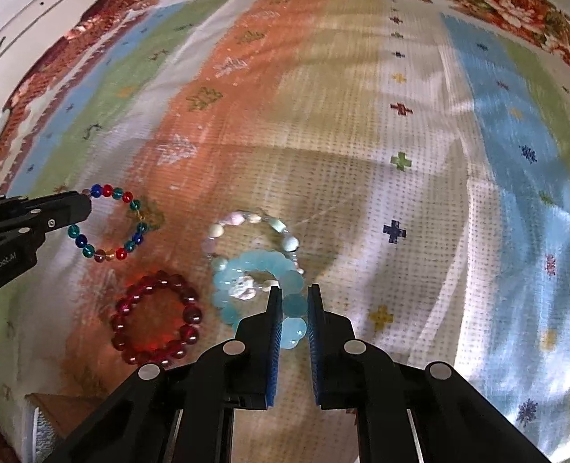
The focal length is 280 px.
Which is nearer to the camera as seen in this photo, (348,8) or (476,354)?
(476,354)

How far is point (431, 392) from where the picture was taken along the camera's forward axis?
0.175 feet

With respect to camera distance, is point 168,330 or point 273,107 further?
point 273,107

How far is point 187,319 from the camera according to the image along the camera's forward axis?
163 mm

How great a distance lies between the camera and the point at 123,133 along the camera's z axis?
24.7 centimetres

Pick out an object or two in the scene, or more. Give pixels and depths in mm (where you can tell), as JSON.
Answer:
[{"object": "striped cloth", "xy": [434, 161], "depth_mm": 185}, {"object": "multicolour bracelet", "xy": [114, 224]}, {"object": "aqua bracelet", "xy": [255, 290]}]

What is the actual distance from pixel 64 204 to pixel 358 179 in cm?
20.0

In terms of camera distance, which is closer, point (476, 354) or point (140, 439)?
point (140, 439)

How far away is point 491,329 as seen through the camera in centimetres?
13.4

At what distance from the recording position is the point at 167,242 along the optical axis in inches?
7.55

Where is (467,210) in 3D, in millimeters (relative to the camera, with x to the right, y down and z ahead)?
(130, -15, 165)

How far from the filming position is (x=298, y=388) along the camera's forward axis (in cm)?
14.1

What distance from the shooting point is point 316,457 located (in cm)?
11.9

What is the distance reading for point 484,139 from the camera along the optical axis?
0.625ft

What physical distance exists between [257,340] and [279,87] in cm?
23.8

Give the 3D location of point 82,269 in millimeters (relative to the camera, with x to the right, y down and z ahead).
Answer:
(-174, 32, 188)

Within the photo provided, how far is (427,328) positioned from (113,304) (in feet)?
0.718

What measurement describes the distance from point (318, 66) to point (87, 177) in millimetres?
267
